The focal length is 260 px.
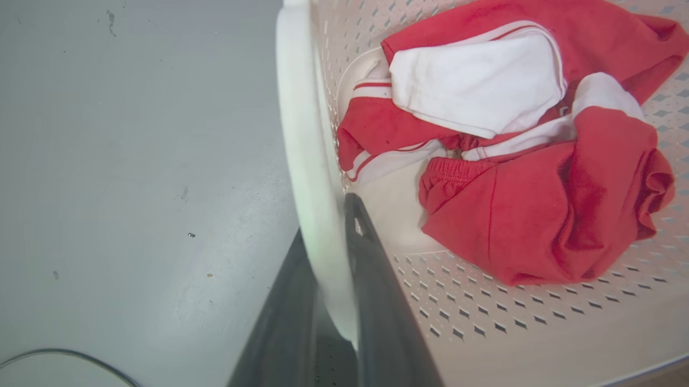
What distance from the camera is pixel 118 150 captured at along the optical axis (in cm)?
33.0

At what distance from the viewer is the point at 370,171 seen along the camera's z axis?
9.87 inches

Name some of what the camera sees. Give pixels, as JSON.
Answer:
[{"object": "red-and-white garment", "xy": [539, 205]}]
